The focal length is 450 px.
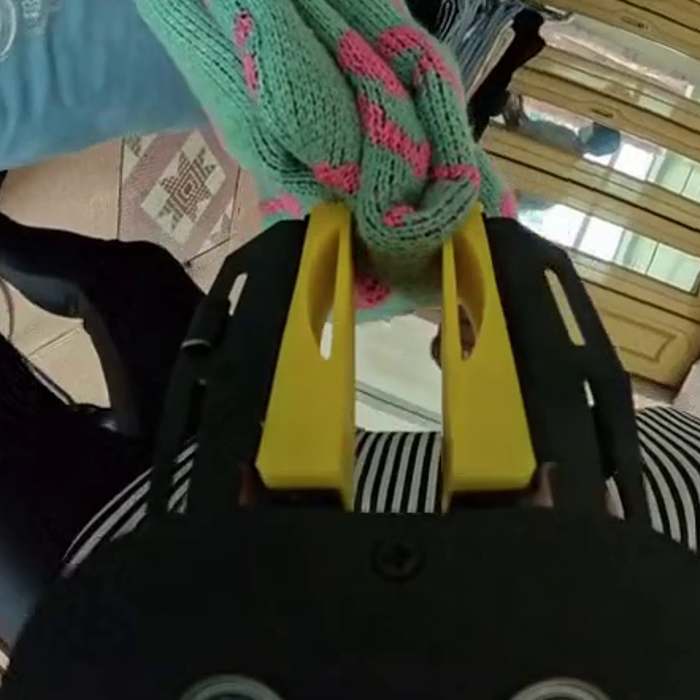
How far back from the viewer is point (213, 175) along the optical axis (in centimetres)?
172.8

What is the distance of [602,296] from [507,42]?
146.7 cm

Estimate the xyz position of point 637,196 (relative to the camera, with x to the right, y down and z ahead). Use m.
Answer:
(1.295, -0.626, 1.647)

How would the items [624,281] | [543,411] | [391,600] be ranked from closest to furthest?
[391,600] < [543,411] < [624,281]

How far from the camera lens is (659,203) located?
5.327 ft

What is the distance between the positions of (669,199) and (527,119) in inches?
30.02

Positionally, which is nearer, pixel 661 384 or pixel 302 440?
pixel 302 440

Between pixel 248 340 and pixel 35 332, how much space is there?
149.7 centimetres

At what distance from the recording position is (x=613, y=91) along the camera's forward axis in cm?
143.5

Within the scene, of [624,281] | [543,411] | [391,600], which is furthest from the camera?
[624,281]

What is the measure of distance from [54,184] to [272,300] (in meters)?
1.282

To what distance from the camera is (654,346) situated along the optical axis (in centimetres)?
196.6

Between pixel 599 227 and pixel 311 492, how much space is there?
2151 millimetres

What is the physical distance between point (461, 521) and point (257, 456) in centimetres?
3.4

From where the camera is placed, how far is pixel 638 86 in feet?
4.522

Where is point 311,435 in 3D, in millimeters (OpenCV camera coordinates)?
(-6, 14, 75)

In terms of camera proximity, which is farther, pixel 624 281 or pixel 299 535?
pixel 624 281

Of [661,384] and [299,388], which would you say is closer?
[299,388]

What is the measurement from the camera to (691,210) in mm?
1577

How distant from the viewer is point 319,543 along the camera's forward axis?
0.192 ft

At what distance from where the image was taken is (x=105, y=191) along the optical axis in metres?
1.209

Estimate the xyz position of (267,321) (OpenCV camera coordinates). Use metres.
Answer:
(-0.017, -0.005, 0.090)

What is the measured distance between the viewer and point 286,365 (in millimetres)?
83
